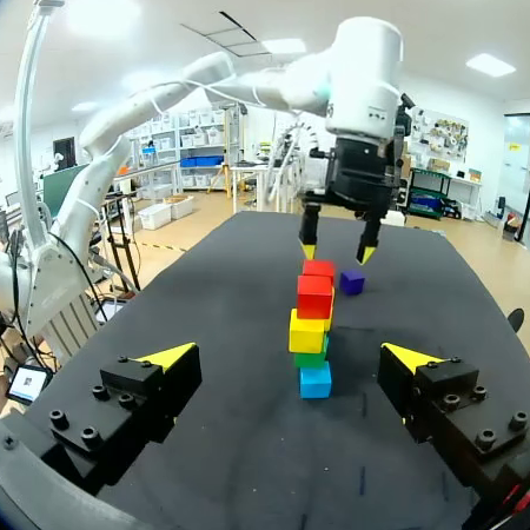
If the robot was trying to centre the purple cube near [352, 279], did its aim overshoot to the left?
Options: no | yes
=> yes
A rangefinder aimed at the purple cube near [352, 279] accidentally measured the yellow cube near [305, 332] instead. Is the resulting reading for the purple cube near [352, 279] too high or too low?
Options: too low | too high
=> too low
